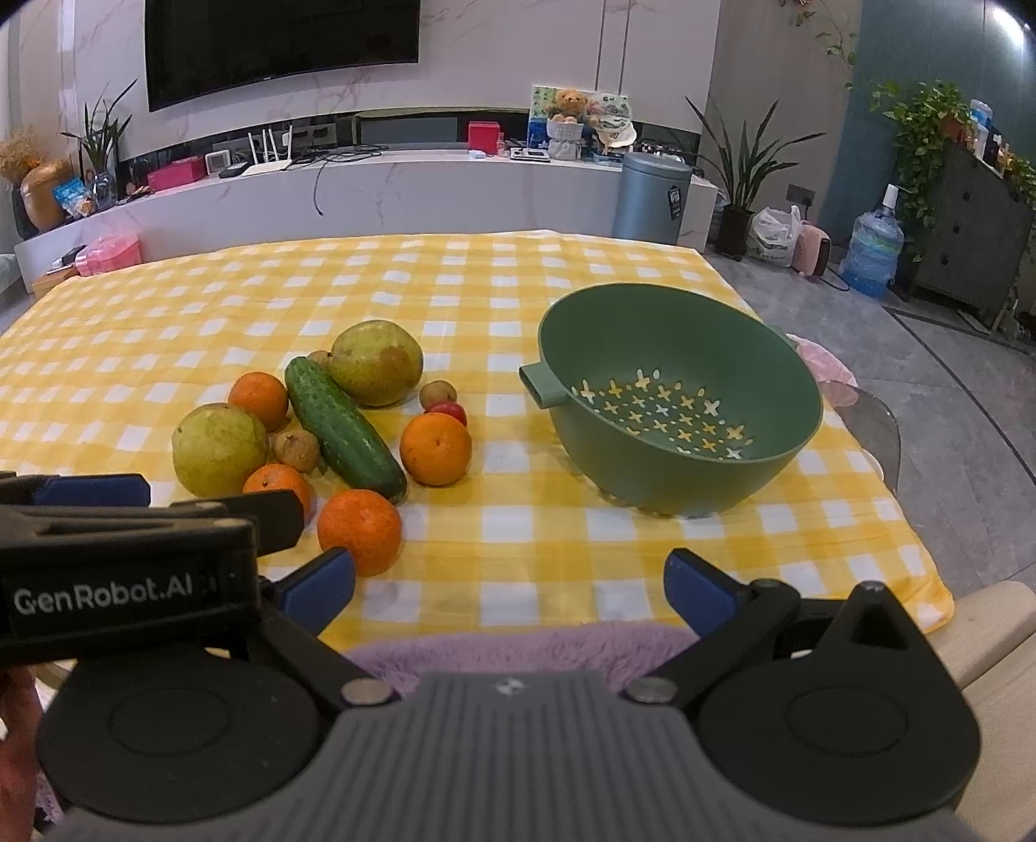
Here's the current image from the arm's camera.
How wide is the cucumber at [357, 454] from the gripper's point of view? 3.5 cm.
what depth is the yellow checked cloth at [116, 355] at 40.5 cm.
